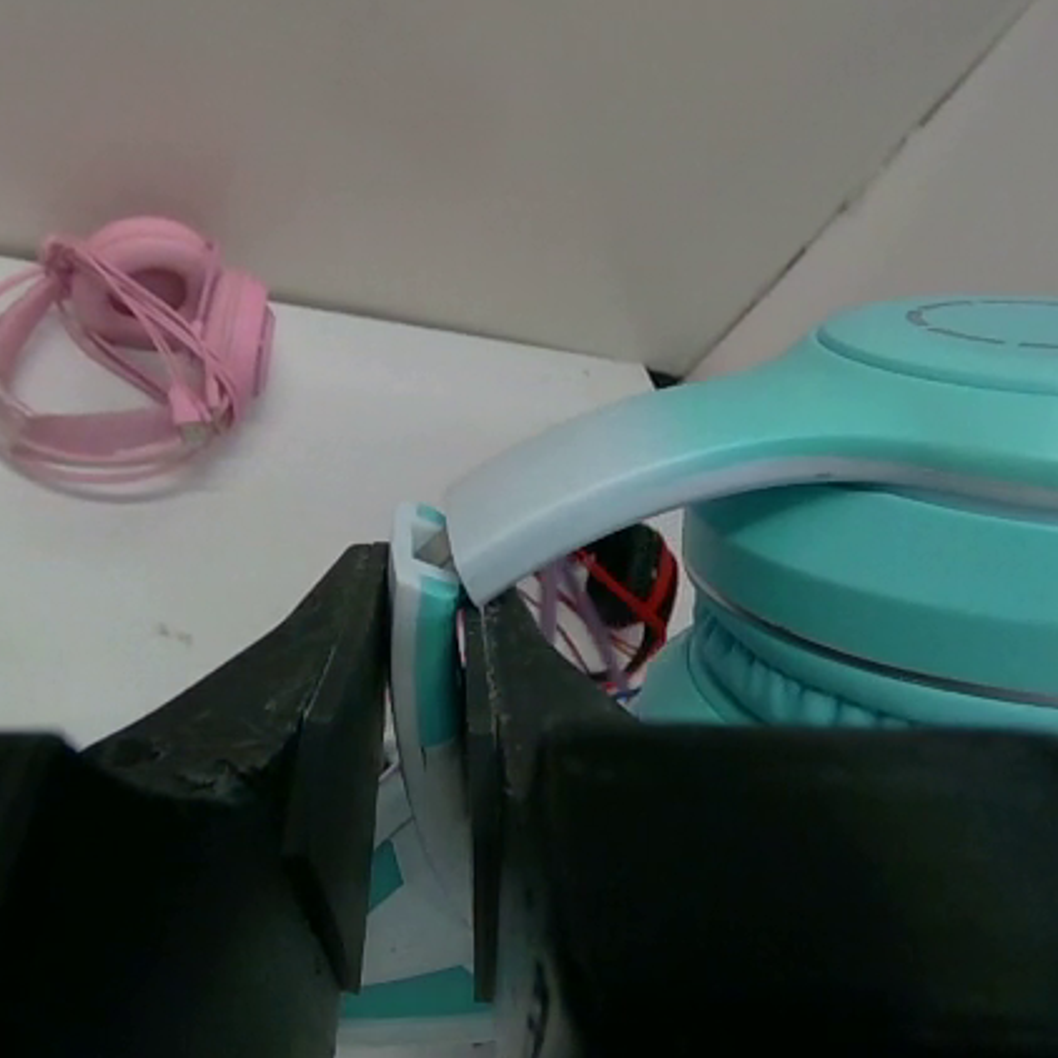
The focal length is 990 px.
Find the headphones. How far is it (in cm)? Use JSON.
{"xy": [146, 287], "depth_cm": 67.7}
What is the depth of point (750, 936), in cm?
3.0
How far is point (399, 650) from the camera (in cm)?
12.0
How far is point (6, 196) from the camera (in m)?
0.680
